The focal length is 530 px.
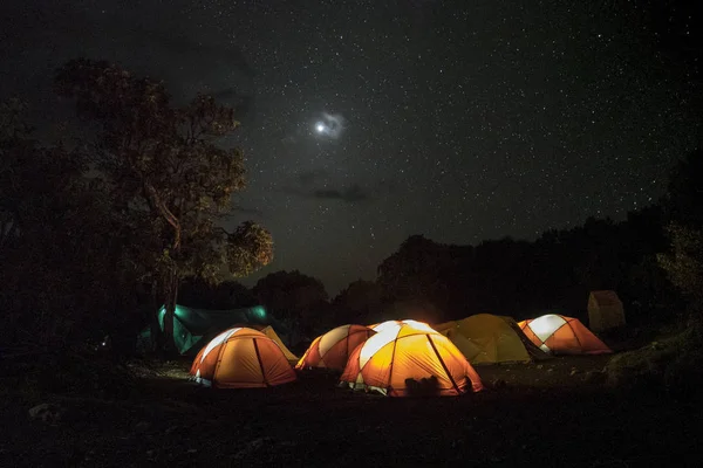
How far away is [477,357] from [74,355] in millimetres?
13108

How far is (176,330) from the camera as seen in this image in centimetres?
3058

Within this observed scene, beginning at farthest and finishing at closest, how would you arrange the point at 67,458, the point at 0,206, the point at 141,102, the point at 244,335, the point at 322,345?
the point at 141,102 > the point at 322,345 > the point at 244,335 > the point at 0,206 > the point at 67,458

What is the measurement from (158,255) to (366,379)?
14.6m

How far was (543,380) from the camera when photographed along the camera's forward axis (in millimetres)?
14453

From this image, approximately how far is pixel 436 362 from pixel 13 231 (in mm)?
10441

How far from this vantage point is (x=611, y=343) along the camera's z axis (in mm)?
26781

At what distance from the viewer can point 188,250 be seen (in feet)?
84.3

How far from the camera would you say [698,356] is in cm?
1084

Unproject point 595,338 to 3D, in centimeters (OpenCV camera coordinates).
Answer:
(1012, 434, 2177)

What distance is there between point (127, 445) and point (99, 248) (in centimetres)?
746

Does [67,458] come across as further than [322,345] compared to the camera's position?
No

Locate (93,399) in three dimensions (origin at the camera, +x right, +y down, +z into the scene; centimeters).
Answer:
(-470, 302, 955)

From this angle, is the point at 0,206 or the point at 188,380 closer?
the point at 0,206

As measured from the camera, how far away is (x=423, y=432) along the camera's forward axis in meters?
8.35

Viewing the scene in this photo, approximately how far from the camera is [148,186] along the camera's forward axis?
948 inches

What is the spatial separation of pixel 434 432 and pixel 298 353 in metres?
23.4

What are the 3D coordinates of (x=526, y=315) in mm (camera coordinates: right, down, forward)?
(14430, 6708, 43281)

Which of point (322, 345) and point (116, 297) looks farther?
point (322, 345)

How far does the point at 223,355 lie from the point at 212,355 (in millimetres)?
515

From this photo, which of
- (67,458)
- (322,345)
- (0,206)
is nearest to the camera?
(67,458)

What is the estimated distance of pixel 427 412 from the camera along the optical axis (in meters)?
10.2

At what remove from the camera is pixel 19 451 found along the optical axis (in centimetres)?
702
